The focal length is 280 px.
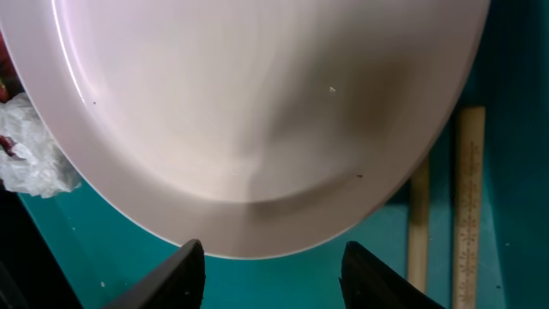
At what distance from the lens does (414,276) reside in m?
0.11

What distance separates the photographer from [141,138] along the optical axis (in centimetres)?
14.4

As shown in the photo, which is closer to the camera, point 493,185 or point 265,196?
point 493,185

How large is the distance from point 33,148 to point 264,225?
0.427 feet

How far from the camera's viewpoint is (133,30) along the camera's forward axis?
0.12 meters

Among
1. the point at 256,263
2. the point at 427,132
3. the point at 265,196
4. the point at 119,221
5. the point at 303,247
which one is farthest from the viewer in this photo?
the point at 119,221

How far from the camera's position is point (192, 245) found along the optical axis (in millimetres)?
87

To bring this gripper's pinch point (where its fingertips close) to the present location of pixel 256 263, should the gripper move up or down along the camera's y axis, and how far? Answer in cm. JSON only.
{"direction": "down", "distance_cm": 2.4}

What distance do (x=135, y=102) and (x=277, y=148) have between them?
0.251 ft

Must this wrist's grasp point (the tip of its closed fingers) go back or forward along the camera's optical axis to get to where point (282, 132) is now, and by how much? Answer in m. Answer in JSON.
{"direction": "forward", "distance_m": 0.020}

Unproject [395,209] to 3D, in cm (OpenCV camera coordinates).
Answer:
(4.8, 2.1, 10.7)

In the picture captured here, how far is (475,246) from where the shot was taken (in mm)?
98

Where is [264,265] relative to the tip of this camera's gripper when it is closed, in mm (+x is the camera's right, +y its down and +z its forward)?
(-4, 24, 50)

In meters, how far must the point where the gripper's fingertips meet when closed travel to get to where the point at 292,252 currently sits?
0.01

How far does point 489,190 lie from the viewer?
0.300 feet

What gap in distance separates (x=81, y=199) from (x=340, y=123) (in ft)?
0.62

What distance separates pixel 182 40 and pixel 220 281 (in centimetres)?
13.1

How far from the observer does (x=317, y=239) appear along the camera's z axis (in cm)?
9.7

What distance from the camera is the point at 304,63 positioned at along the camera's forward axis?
101 mm

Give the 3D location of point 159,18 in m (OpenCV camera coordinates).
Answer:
(-0.047, -0.056, 0.115)

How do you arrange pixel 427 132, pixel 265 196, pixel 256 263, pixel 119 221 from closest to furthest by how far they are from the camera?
1. pixel 427 132
2. pixel 265 196
3. pixel 256 263
4. pixel 119 221

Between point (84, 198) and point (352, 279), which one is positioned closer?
point (352, 279)

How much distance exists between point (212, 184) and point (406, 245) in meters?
0.09

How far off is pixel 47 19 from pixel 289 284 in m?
0.18

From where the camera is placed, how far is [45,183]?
155 millimetres

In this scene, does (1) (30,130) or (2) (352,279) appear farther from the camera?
(1) (30,130)

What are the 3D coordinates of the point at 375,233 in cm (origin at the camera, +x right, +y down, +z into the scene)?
(4.2, 3.3, 11.4)
